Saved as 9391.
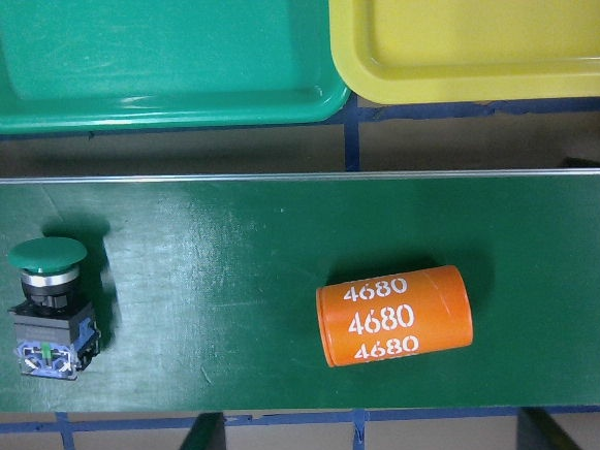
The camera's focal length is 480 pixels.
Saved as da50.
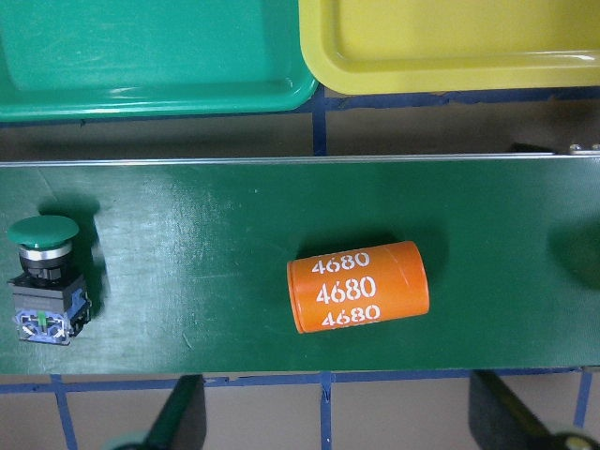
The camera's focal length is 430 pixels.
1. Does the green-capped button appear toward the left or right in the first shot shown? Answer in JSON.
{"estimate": "left"}
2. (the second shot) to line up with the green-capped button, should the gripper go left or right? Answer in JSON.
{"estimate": "left"}
